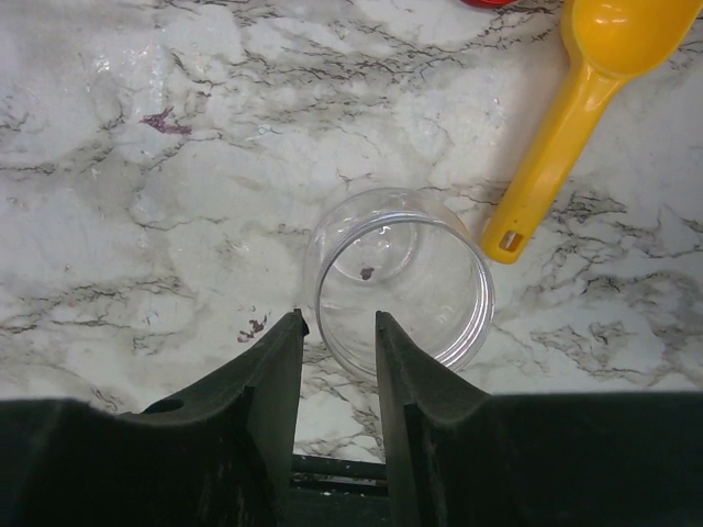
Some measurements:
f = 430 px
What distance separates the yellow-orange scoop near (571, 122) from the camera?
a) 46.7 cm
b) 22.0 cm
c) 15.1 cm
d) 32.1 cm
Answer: b)
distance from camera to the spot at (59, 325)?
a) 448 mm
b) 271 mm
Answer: b)
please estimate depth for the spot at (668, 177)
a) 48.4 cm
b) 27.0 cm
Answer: b)
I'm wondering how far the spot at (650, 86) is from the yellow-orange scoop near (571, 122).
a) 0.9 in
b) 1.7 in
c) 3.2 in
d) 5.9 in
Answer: c)
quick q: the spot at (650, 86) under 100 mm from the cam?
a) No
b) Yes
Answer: a)
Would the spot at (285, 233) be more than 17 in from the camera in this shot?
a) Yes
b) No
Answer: b)
